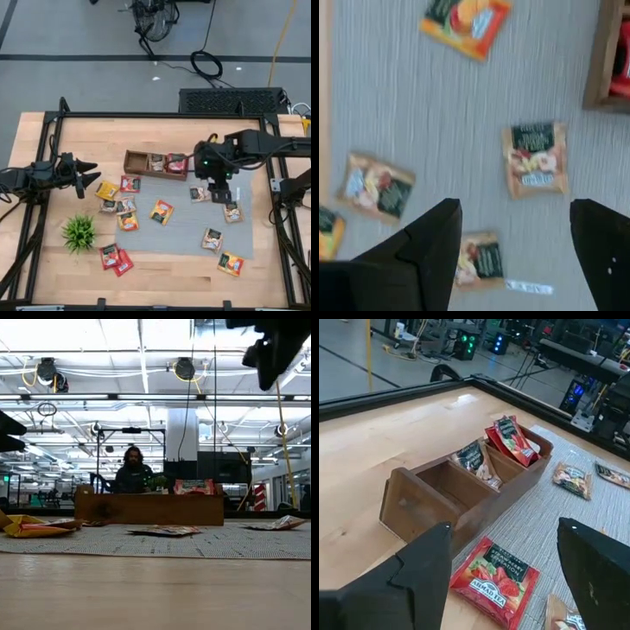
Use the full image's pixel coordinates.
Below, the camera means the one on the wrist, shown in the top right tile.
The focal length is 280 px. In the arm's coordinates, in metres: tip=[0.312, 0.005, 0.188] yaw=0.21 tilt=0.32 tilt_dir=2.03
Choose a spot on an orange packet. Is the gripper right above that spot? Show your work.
Orange packet: at (468, 23)
Spot straight below the gripper: (513, 165)
Error right in the image ≈ -0.049 m
Error up in the image ≈ 0.149 m
Image right, in the arm's axes = (cos(yaw), sin(yaw)) = (cos(0.21), sin(0.21)) = (0.978, 0.208)
Image up, in the arm's axes = (-sin(yaw), cos(yaw)) = (-0.208, 0.978)
Move = error right × image right + error up × image up = -0.049 × (0.978, 0.208) + 0.149 × (-0.208, 0.978) = (-0.079, 0.136) m
Goal = tip + move = (0.312, 0.005) + (-0.079, 0.136) = (0.233, 0.141) m
Distance to move = √((-0.079)² + 0.136²) = 0.157 m
Lined up (within 0.02 m)? 0.157 ≥ 0.02, so no
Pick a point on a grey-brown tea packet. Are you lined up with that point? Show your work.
Grey-brown tea packet: at (537, 160)
Spot straight below the gripper: (513, 165)
Error right in the image ≈ 0.026 m
Error up in the image ≈ 0.006 m
Image right, in the arm's axes = (cos(yaw), sin(yaw)) = (cos(0.21), sin(0.21)) = (0.978, 0.208)
Image up, in the arm's axes = (-sin(yaw), cos(yaw)) = (-0.208, 0.978)
Move = error right × image right + error up × image up = 0.026 × (0.978, 0.208) + 0.006 × (-0.208, 0.978) = (0.024, 0.011) m
Goal = tip + move = (0.312, 0.005) + (0.024, 0.011) = (0.336, 0.016) m
Distance to move = √(0.024² + 0.011²) = 0.026 m
Lined up (within 0.02 m)? 0.026 ≥ 0.02, so no
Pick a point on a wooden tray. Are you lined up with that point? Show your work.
Wooden tray: at (610, 64)
Spot straight below the gripper: (513, 165)
Error right in the image ≈ 0.082 m
Error up in the image ≈ 0.093 m
Image right, in the arm's axes = (cos(yaw), sin(yaw)) = (cos(0.21), sin(0.21)) = (0.978, 0.208)
Image up, in the arm's axes = (-sin(yaw), cos(yaw)) = (-0.208, 0.978)
Move = error right × image right + error up × image up = 0.082 × (0.978, 0.208) + 0.093 × (-0.208, 0.978) = (0.061, 0.108) m
Goal = tip + move = (0.312, 0.005) + (0.061, 0.108) = (0.373, 0.113) m
Distance to move = √(0.061² + 0.108²) = 0.124 m
Lined up (within 0.02 m)? 0.124 ≥ 0.02, so no
